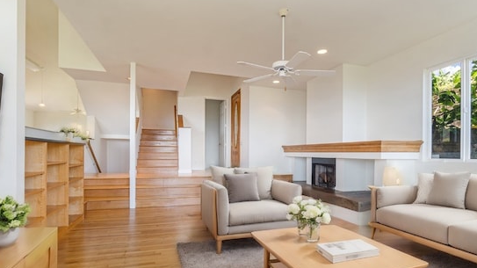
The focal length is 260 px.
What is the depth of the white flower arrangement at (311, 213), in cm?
199.7
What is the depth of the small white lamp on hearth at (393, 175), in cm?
383.4
